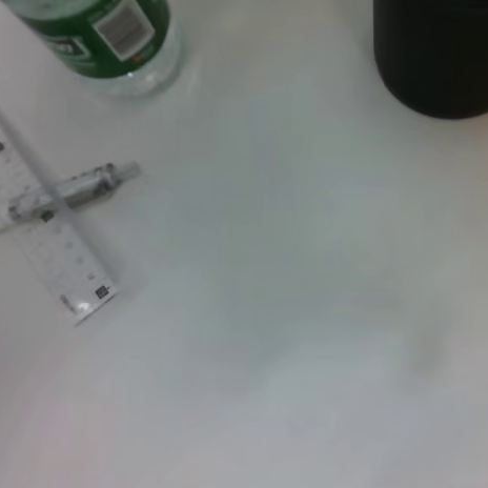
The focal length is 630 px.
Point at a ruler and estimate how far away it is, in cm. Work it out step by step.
Position in the image: (14, 179)
Endpoints: (5, 222), (53, 189)
Size in the image = sqrt((53 - 5)^2 + (222 - 189)^2) = 58 px
Real size: about 2.9 cm
Depth = focal length * real size / size in the image = 630 * 2.9 / 58 = 31.5 cm
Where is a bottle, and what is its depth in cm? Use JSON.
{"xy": [121, 44], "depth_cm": 28.0}
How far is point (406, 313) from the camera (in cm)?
29.8
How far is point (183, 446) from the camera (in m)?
0.295
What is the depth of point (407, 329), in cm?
29.6
